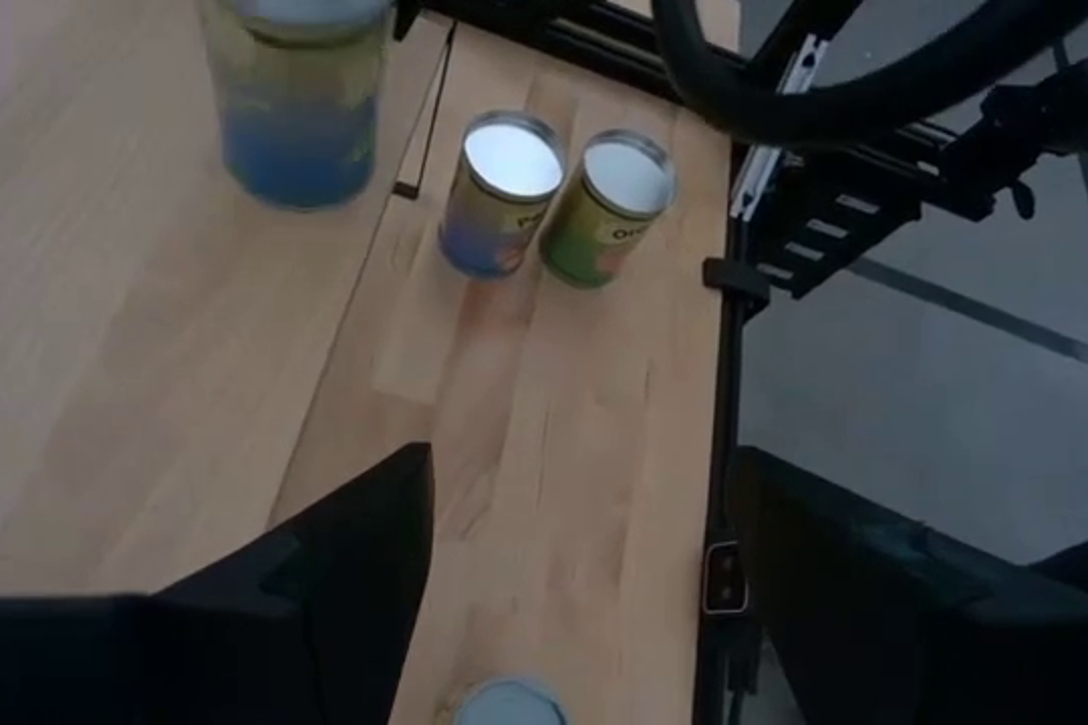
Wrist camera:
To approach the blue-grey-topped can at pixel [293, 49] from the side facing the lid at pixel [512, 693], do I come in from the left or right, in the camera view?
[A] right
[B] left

[A]

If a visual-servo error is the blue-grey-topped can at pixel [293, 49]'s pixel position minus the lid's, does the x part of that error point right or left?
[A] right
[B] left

[B]

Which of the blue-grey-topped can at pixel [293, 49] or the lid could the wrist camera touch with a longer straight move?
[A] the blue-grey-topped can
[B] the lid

[B]

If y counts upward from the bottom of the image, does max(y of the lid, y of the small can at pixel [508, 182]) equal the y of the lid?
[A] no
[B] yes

[A]

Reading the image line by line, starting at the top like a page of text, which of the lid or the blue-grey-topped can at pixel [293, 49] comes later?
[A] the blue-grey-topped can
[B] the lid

[B]

